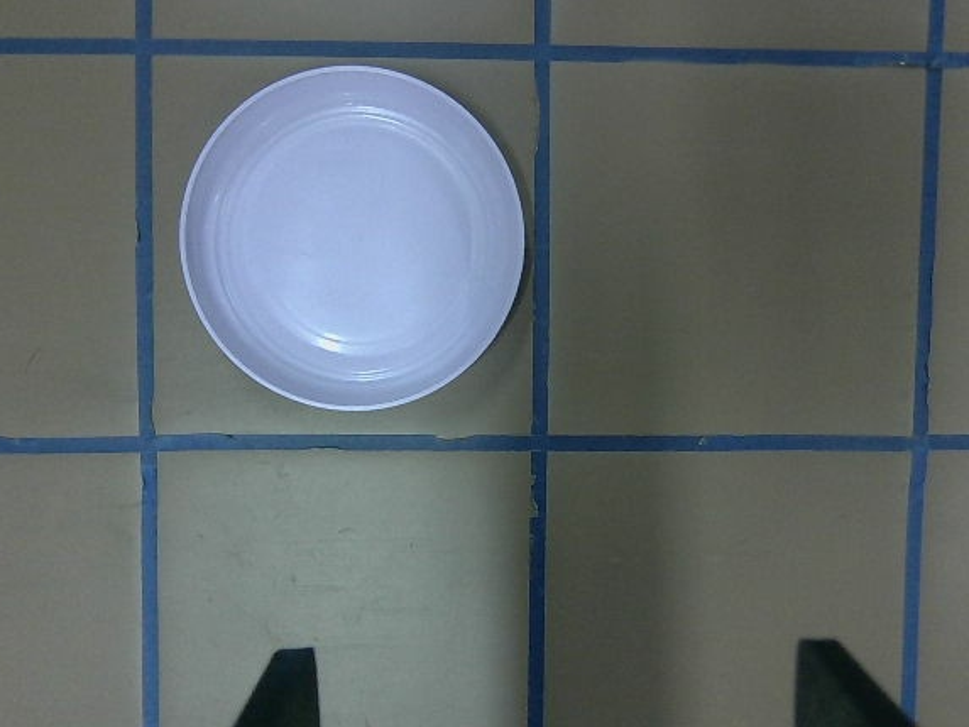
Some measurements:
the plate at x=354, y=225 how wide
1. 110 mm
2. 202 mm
2.
